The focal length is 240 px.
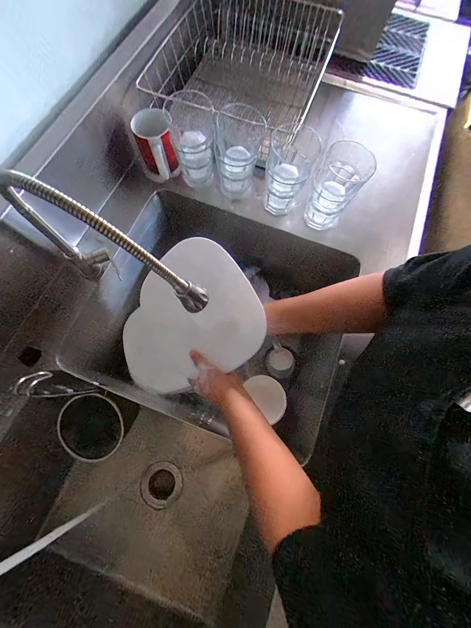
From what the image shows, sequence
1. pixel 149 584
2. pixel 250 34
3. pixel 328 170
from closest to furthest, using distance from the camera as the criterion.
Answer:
pixel 328 170, pixel 149 584, pixel 250 34

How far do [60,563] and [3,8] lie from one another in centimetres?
144.0

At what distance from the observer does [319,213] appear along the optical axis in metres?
0.505

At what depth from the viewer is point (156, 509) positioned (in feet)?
2.124

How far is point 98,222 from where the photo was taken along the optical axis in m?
0.253

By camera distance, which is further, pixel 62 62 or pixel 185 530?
pixel 62 62

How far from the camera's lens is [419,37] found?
25.73 inches

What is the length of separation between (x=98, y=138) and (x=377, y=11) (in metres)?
0.787

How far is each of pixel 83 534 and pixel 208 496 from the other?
12.31 inches

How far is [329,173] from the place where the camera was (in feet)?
1.577

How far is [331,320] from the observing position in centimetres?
42.4

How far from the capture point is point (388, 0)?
588mm

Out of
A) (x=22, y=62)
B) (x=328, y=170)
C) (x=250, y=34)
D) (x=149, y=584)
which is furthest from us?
(x=22, y=62)

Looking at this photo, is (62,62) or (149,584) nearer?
(149,584)

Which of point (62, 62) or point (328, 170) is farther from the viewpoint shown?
point (62, 62)

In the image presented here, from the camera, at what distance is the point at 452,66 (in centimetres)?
62.2

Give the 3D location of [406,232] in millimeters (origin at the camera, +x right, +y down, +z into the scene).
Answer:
(642, -303, 899)

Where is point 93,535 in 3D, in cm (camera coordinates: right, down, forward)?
(-35.2, 55.1, 59.4)

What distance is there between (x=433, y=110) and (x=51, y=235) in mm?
918

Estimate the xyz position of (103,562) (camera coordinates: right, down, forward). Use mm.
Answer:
(-319, 601, 576)

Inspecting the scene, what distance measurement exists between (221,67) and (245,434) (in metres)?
0.856

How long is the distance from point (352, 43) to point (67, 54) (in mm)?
870

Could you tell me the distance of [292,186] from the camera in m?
0.482
